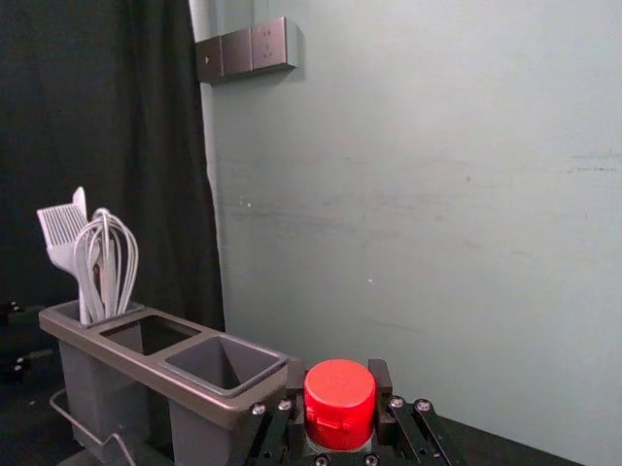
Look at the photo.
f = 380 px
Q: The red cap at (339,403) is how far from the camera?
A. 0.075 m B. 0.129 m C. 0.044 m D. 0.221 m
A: B
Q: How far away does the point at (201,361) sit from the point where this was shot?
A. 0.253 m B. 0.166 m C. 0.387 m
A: A
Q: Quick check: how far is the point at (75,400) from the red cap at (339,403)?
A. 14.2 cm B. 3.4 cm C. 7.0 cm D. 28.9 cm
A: D
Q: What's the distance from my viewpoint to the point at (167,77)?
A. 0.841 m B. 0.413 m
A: A
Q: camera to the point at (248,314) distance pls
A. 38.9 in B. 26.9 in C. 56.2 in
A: A
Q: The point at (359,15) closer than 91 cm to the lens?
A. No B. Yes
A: B
